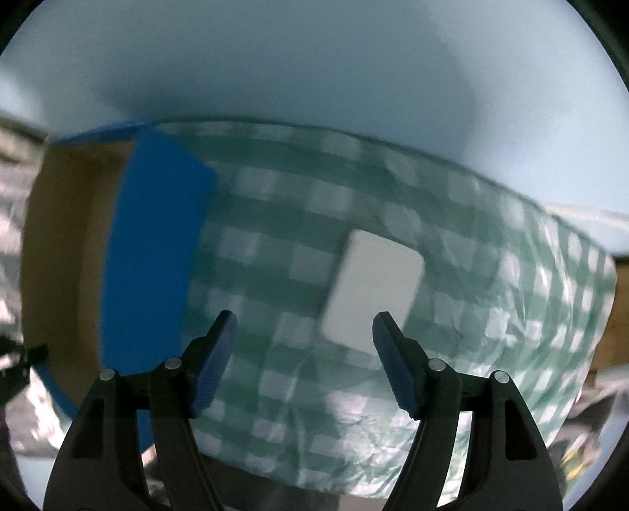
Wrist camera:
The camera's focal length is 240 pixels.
Estimate depth: the spot at (438, 300). Answer in a sentence.
Relative to the camera, the spot at (438, 300) sits at a depth of 18.9 centimetres.
How far is the spot at (196, 347) from me, looking through this camera? Answer in a sentence.
The distance from the camera to the spot at (196, 347) comes out to 8.1 centimetres.
Tell me how far into the scene the spot at (372, 302) sits, measured from the camera. Answer in a sentence.
The depth at the spot at (372, 302) is 17.2 centimetres.
What's the camera depth reading for the spot at (151, 175)? Answer in a sentence.
The depth at the spot at (151, 175) is 12.9 centimetres.
distance from camera to the spot at (209, 265)? Answer in a sentence.
The spot at (209, 265) has a depth from the camera of 21.6 centimetres.
What depth does the camera see the spot at (370, 293) at? Answer in a sentence.
The spot at (370, 293) appears at a camera distance of 17.3 centimetres.
is the camera less than 40 centimetres away from the spot at (317, 276)
yes
